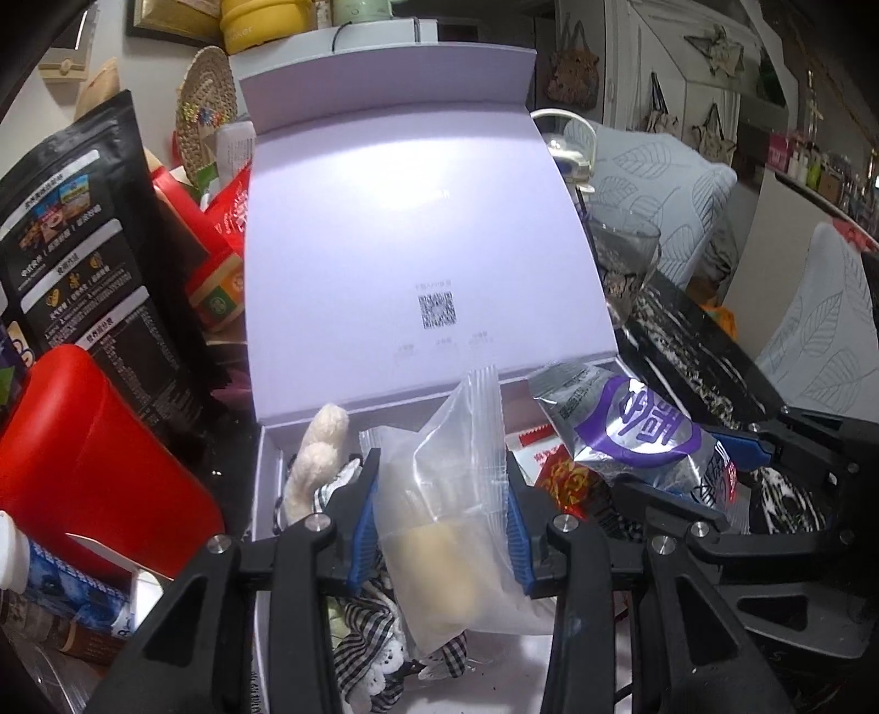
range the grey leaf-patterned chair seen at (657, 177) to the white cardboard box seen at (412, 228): 52.8 cm
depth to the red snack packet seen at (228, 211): 27.6 cm
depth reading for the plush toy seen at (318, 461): 11.8 cm
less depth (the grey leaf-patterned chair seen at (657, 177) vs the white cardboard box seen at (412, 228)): the white cardboard box
